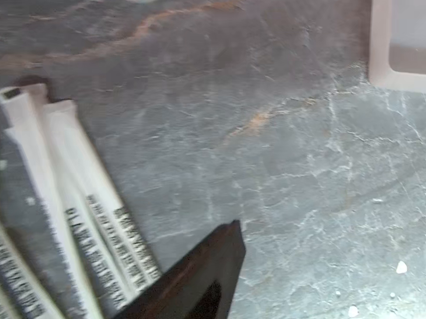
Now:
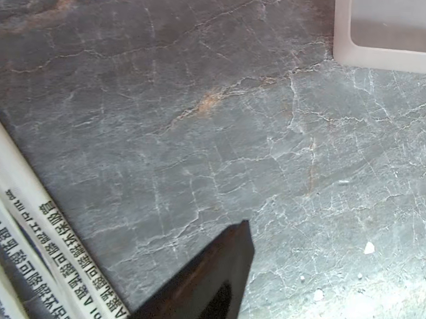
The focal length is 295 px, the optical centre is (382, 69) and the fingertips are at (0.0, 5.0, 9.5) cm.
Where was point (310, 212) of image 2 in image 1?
[346, 228]
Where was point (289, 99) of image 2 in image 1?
[328, 119]
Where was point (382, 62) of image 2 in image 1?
[415, 85]
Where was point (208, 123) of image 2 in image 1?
[256, 140]
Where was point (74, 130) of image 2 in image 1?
[144, 143]
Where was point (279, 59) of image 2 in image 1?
[319, 81]
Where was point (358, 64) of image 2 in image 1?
[392, 87]
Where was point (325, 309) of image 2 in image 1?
out of view
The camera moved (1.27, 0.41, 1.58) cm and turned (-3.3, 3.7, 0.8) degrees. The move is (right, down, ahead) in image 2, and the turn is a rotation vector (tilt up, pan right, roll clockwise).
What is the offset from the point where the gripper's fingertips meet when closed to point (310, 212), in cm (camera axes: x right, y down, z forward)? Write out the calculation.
In image 1: (346, 228)
Lens distortion: small
With the camera's turn undone = (346, 228) rotated by (3.3, -3.7, -0.8) degrees = (330, 209)
Disparity in x = 330 - 310 = 20 px
Pixels from centre = 330 - 382 = -52 px
Depth = (focal length * move right - pixels from centre * move ahead) / disparity = (295 * 1.27 - (-52) * 1.58) / 20 = (374.65 - (-82.16)) / 20 = 456.81 / 20 = 22.8 cm
Right of the camera ~ -5.6 cm
Down from the camera ~ 10.4 cm
Offset = (right, down, depth) - fingertips = (-5.6, 10.4, 22.8) - (0.0, 5.0, 9.5) = (-5.6, 5.4, 13.3) cm
If I closed now, would that point be between the fingertips? no
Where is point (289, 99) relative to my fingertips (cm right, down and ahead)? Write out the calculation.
In image 1: (328, 119)
Lens distortion: small
With the camera's turn undone = (328, 119) rotated by (3.3, -3.7, -0.8) degrees = (309, 103)
Disparity in x = 309 - 289 = 20 px
Pixels from centre = 309 - 382 = -73 px
Depth = (focal length * move right - pixels from centre * move ahead) / disparity = (295 * 1.27 - (-73) * 1.58) / 20 = (374.65 - (-115.34)) / 20 = 489.99 / 20 = 24.5 cm
Right of the camera ~ -7.7 cm
Down from the camera ~ 2.3 cm
Offset = (right, down, depth) - fingertips = (-7.7, 2.3, 24.5) - (0.0, 5.0, 9.5) = (-7.7, -2.7, 15.0) cm
If I closed now, would that point be between the fingertips? no
